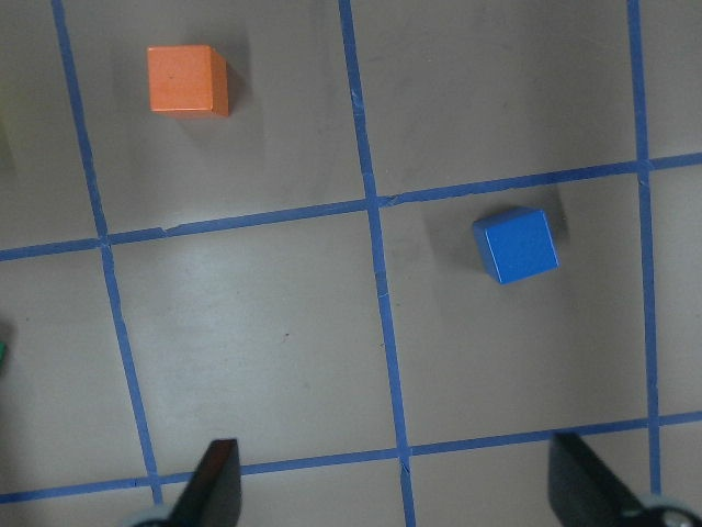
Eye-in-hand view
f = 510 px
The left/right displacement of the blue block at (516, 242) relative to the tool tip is 0.117 metres to the right.
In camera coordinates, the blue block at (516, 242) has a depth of 0.405 metres.
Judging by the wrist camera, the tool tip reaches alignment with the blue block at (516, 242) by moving up.
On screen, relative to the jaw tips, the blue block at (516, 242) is higher.
